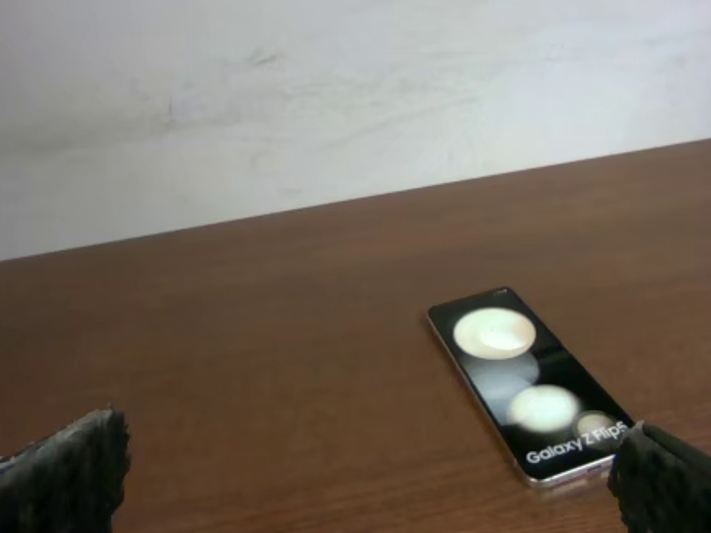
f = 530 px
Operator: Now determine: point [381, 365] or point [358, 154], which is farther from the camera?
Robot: point [358, 154]
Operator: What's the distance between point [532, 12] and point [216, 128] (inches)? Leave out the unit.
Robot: 13.8
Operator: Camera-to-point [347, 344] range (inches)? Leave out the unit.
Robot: 15.6
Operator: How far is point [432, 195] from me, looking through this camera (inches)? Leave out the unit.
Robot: 23.5
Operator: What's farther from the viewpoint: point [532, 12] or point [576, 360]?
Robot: point [532, 12]
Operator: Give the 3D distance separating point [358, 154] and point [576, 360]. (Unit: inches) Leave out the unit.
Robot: 13.8
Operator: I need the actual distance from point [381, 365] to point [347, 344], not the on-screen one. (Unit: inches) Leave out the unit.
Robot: 1.5
